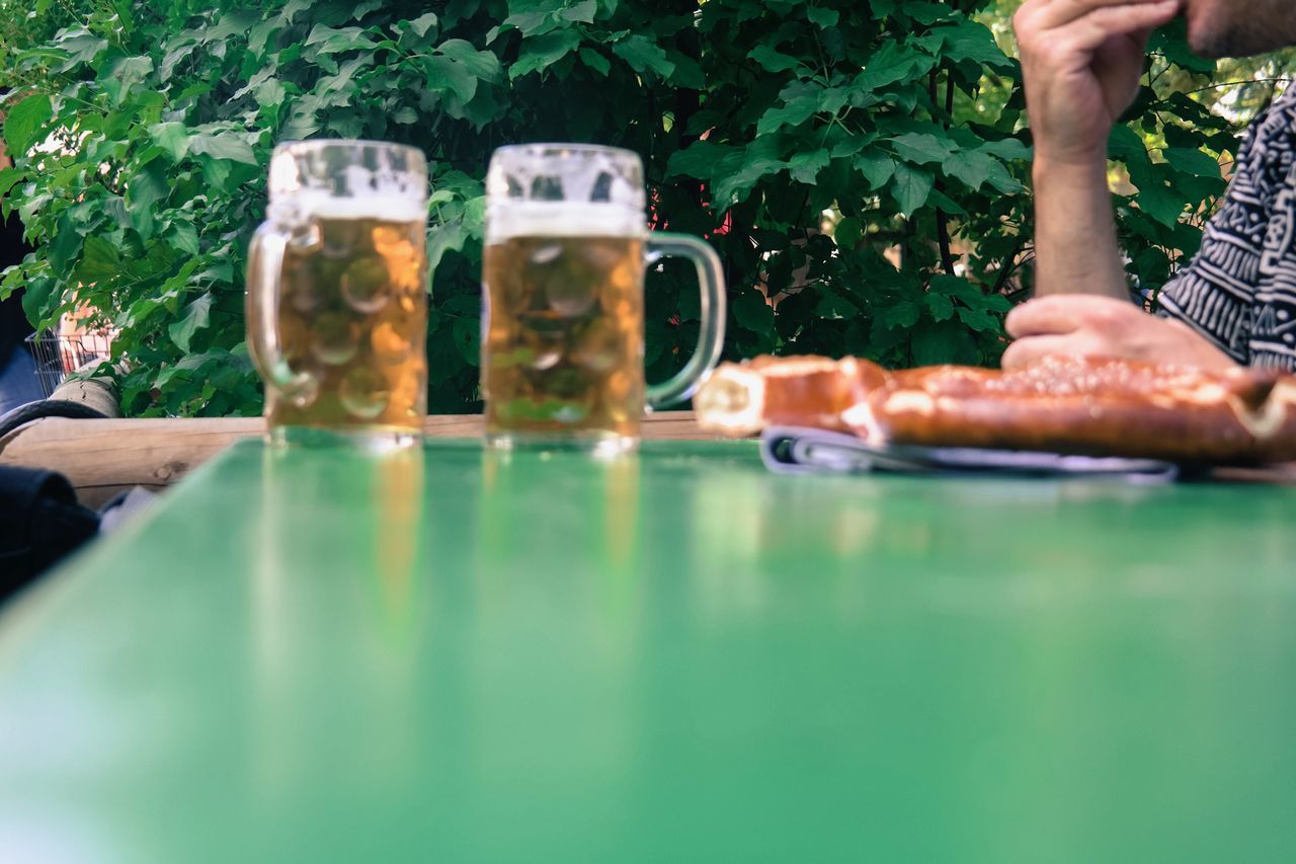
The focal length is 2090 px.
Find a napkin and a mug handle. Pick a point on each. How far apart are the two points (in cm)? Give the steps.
Napkin: at (936, 458), depth: about 130.4 cm
Mug handle: at (268, 317), depth: about 132.8 cm
Difference in the image plane: about 43.0 cm
Depth difference = 132.8 - 130.4 = 2.4 cm
Straight-line distance = sqrt(difference in the image plane^2 + depth difference^2) = sqrt(43.0^2 + 2.4^2) = 43.1 cm
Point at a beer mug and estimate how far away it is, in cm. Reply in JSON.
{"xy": [578, 300], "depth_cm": 138.4}
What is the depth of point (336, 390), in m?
1.395
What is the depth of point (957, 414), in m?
1.303
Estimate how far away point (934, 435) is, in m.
1.306
